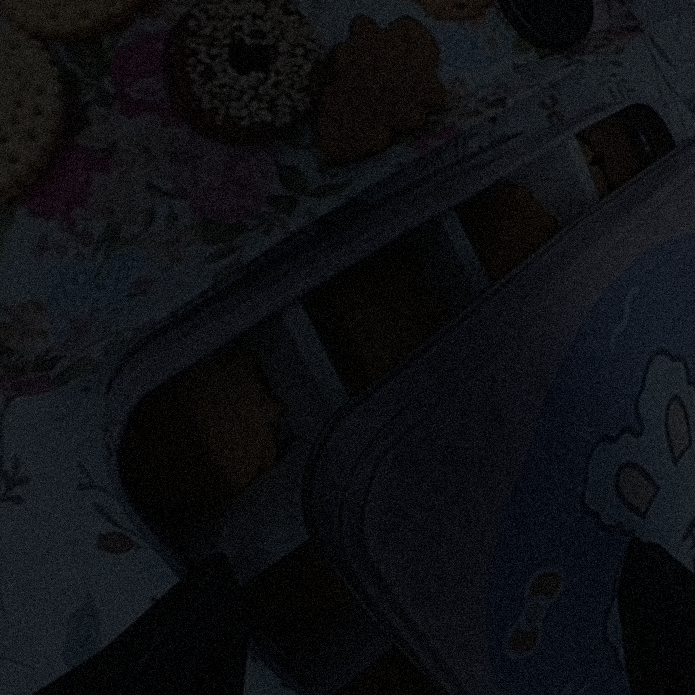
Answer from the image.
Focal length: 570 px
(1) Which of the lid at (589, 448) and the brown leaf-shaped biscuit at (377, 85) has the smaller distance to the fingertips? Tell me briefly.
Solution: Pretty sure it's the lid.
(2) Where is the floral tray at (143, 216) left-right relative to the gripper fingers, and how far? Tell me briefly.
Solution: 0.075 m to the left.
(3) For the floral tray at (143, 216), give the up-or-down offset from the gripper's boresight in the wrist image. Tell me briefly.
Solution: Around 0.048 m up, I think.
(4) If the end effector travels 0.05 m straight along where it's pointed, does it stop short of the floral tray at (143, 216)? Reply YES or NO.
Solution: YES
